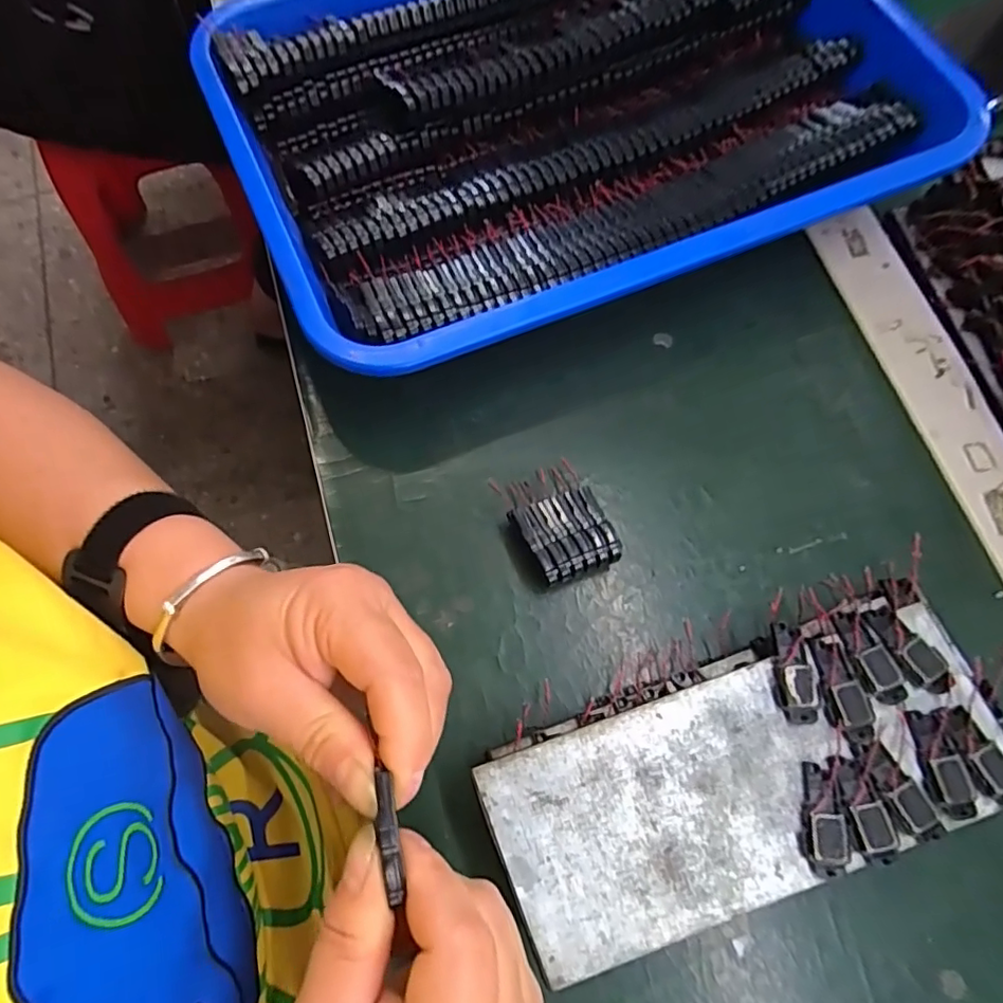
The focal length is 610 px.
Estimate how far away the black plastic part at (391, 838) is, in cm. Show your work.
Edge pixels: (379, 764), (397, 910)
True size ≈ 4.3 cm
Size in pixels = √((397 - 379)² + (910 - 764)²) = 147 px
Depth = focal length × true size / size in pixels = 610 × 4.3 / 147 = 17.8 cm
